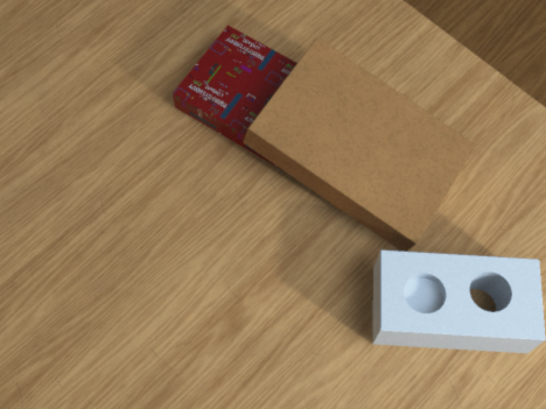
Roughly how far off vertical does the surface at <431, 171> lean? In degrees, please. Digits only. 79
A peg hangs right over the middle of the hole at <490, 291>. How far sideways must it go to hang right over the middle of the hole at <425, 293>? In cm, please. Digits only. 4.5
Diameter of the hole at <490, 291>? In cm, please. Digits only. 2.9
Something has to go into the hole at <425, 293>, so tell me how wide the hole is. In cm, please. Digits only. 2.9
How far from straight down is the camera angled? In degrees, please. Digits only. 24
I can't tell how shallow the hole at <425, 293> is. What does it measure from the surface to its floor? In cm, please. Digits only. 1.0
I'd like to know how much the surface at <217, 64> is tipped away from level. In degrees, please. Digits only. 0
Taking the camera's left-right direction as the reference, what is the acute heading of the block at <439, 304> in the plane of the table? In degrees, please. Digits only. 3
